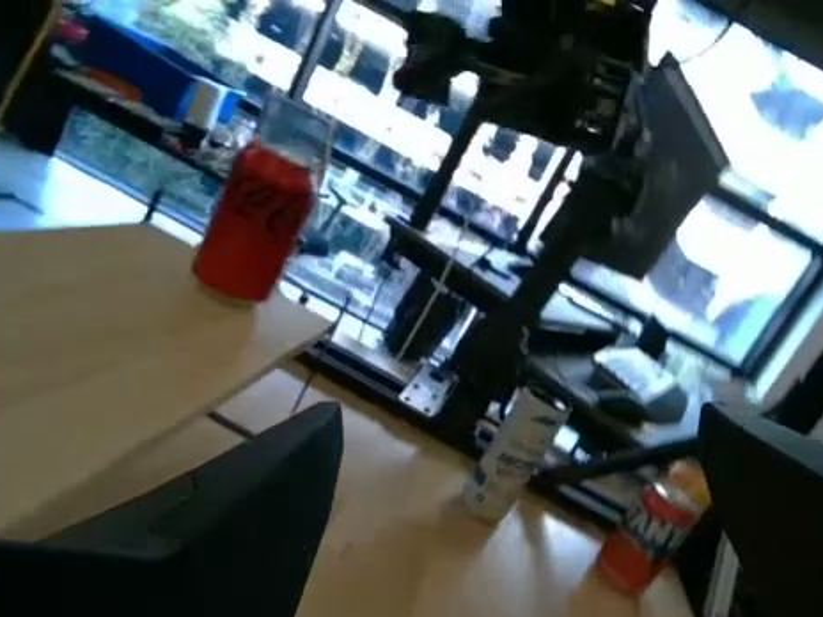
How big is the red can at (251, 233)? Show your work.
Actual span ~ 11.9 cm
Endpoints: (224, 295), (285, 157)
Span in pixels = sqrt((285 - 224)**2 + (295 - 157)**2) = 151 px
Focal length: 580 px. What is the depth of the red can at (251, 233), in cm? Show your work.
Distance from the camera = focal length * actual span / span in pixels = 580 * 11.9 / 151 = 45.7 cm
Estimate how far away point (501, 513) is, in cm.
63.5
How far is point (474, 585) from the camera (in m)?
0.53
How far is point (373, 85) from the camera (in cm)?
330.7
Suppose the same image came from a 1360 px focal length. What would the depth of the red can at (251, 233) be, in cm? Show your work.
Distance from the camera = focal length * actual span / span in pixels = 1360 * 11.9 / 151 = 107.2 cm
